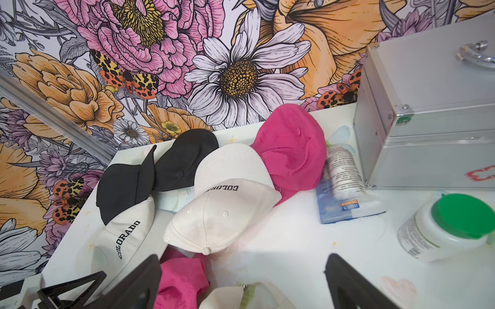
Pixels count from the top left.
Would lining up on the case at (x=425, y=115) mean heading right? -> Yes
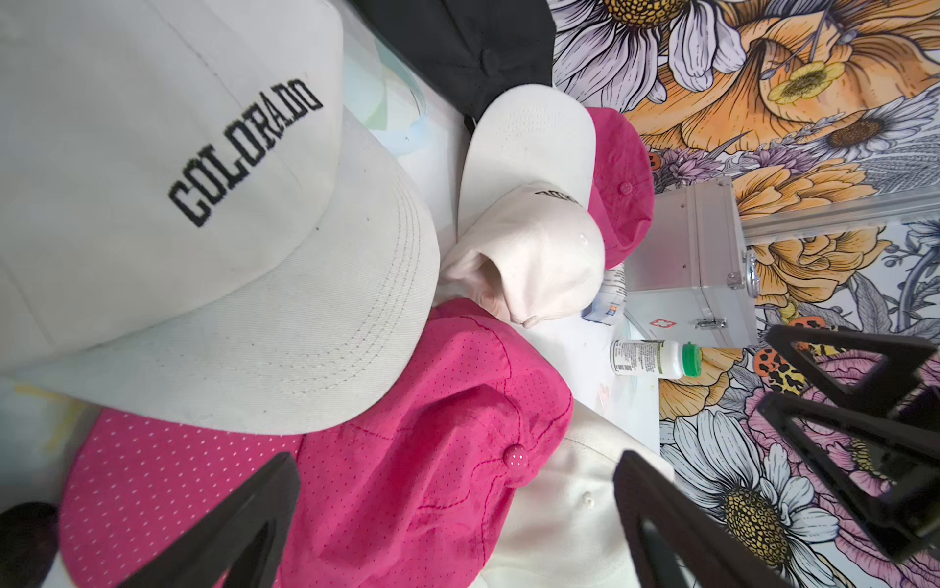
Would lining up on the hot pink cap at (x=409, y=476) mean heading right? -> No
